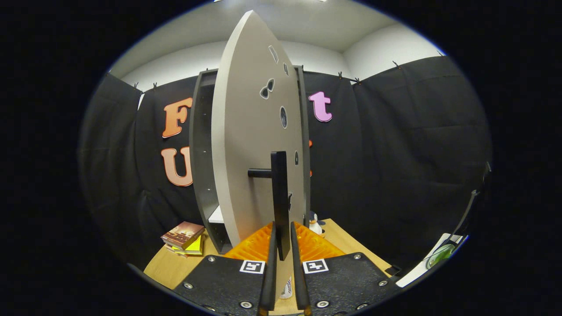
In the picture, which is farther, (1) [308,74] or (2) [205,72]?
(1) [308,74]

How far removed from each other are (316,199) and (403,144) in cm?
75.5

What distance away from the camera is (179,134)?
68.6 cm

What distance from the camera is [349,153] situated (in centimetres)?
96.2

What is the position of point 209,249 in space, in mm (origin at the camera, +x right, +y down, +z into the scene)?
(-384, 500, 523)

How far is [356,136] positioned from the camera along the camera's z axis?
0.969m

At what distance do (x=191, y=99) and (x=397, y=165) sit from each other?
147.3 cm

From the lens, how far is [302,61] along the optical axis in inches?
41.10

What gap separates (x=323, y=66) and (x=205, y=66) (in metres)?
1.121

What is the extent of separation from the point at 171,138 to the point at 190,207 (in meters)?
0.505

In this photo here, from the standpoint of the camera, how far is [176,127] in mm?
680

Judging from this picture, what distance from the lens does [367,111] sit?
0.931 meters

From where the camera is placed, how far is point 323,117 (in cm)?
89.6

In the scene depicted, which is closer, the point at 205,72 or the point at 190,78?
the point at 205,72

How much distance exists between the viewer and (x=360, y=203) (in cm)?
99.9

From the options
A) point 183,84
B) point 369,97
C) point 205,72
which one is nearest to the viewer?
point 205,72

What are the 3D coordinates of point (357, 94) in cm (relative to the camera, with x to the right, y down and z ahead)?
(60.8, -67.1, 97.4)
